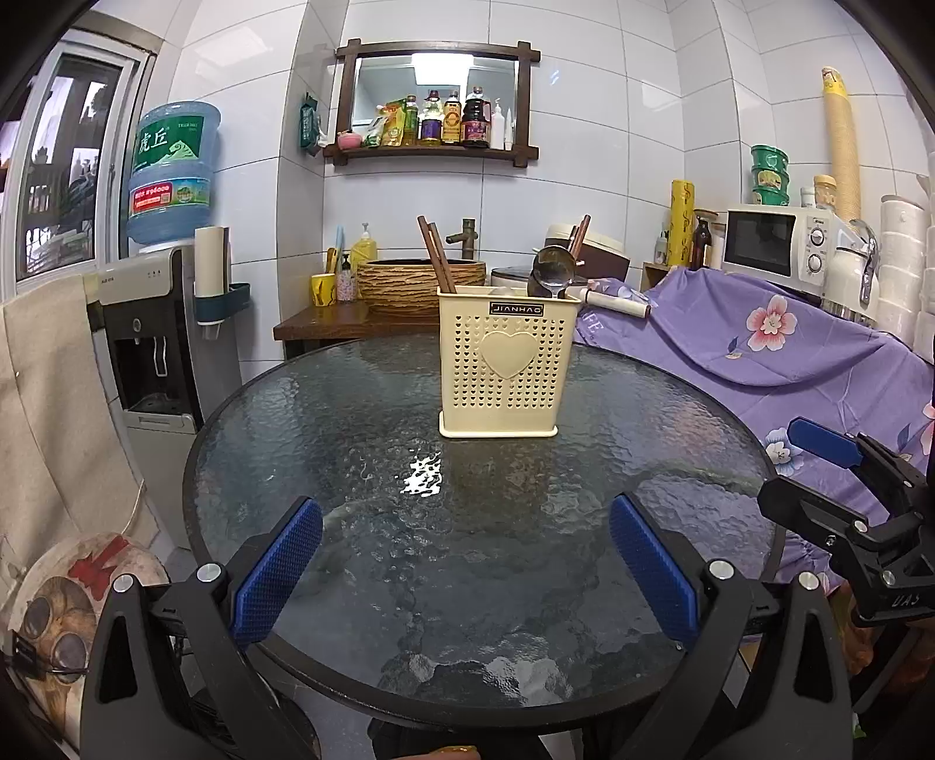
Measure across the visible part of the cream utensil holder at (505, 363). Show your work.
Physical size ≈ 13.2 cm
Edges: (441, 361), (568, 361)
Apparent size = 568 − 441 = 127 px
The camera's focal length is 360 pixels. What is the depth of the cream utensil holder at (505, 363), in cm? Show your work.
Depth = focal length × physical size / apparent size = 360 × 13.2 / 127 = 37.4 cm
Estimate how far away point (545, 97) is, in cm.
102.1
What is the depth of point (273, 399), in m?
0.462
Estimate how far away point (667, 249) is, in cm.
117.9
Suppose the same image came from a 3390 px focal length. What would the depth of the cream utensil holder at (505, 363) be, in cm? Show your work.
Depth = focal length × physical size / apparent size = 3390 × 13.2 / 127 = 352.3 cm
